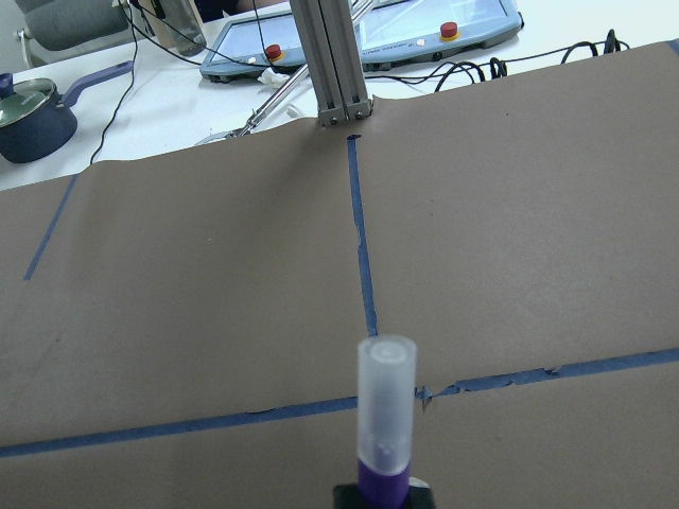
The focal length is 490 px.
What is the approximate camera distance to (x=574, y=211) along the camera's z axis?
0.46m

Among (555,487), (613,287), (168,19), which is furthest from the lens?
(168,19)

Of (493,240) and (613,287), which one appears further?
(493,240)

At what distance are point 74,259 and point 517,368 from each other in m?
0.50

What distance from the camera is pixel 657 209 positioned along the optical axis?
0.44 metres

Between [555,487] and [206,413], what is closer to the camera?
[555,487]

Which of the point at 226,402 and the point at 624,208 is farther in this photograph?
the point at 624,208

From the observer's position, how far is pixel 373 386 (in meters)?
0.14

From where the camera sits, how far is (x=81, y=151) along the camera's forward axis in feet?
3.10

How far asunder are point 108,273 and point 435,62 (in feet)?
2.08

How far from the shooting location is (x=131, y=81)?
1.10 metres

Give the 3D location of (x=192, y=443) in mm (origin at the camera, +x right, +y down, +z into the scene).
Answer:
(-119, 153, 393)

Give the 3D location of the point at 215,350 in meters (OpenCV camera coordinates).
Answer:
(-0.114, 0.089, 0.447)

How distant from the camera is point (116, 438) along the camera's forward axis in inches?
16.20

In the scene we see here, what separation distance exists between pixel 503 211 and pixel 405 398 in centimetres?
37.2

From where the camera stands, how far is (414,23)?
0.91m

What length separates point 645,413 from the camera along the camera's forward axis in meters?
0.33

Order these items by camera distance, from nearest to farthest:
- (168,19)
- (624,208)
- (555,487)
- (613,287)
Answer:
(555,487)
(613,287)
(624,208)
(168,19)

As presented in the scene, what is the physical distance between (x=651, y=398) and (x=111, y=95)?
3.644 feet

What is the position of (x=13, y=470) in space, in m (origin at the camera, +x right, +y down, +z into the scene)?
(-0.278, 0.185, 0.414)

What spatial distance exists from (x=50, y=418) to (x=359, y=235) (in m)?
0.33

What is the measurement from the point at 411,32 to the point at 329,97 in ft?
1.29

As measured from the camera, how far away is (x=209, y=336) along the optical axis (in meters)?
0.46
